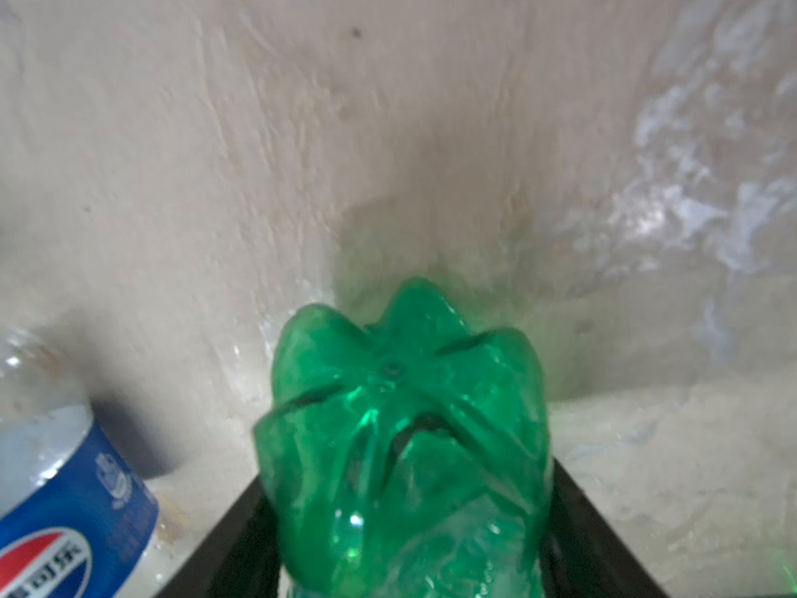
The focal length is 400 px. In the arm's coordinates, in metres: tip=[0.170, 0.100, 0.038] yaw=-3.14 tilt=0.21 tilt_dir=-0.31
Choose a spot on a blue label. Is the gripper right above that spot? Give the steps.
Blue label: at (51, 561)
Spot straight below the gripper: (427, 404)
Offset right in the image: about -0.095 m
Offset up in the image: about -0.030 m
Image right, in the arm's axes = (cos(yaw), sin(yaw)) = (cos(-3.14), sin(-3.14)) = (-1.000, -0.002)
Image up, in the arm's axes = (-sin(yaw), cos(yaw)) = (0.002, -1.000)
Move = offset right * image right + offset up * image up = -0.095 * (-1.000, -0.002) + (-0.030) * (0.002, -1.000) = (0.095, 0.030) m
Goal = tip + move = (0.170, 0.100) + (0.095, 0.030) = (0.265, 0.130) m
Length of the move = sqrt(0.095^2 + 0.030^2) = 0.100 m
Lined up (within 0.02 m)? 0.100 >= 0.02, so no
